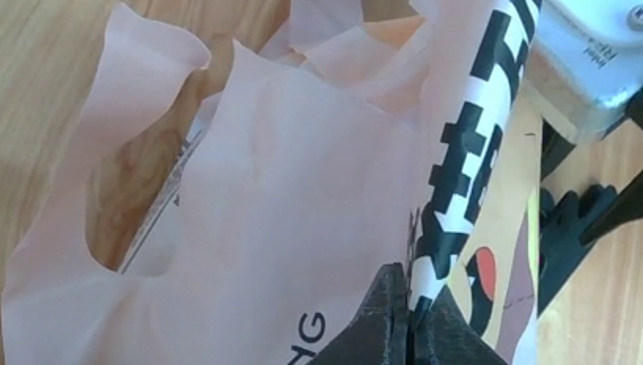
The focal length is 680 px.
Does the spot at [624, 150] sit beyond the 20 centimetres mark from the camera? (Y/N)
Y
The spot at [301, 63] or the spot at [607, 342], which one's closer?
The spot at [301, 63]
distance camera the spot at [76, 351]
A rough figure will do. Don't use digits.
Twenty-three centimetres
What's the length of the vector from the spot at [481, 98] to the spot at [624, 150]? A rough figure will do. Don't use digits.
Twenty-eight centimetres
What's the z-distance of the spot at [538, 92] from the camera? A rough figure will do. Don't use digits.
Seventeen centimetres
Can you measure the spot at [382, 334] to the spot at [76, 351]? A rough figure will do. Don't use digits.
Fifteen centimetres
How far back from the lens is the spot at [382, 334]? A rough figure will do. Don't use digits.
Ten centimetres
